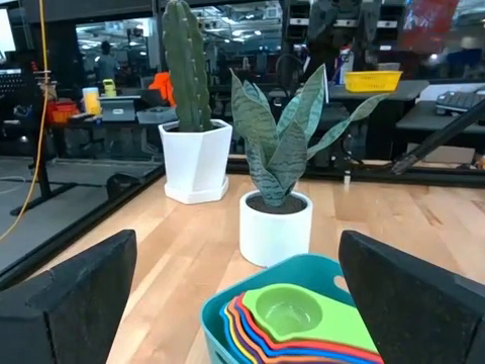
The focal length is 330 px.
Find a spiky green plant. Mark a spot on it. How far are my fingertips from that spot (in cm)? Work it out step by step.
Where the fingertips would meet: at (236, 242), depth ≈ 11.0 cm
Spiky green plant: at (181, 33), depth ≈ 55.6 cm
Forward = object depth − fingertip depth = 55.6 − 11.0 = 44.6 cm
Right of the fingertips ≈ -5.2 cm
Down from the fingertips ≈ -27.8 cm
Straight-line distance = √(forward² + right² + down²) = √(44.6² + (-5.2)² + (-27.8)²) = 52.8 cm
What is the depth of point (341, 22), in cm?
53.5
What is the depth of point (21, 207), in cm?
307.2
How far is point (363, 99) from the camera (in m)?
1.037
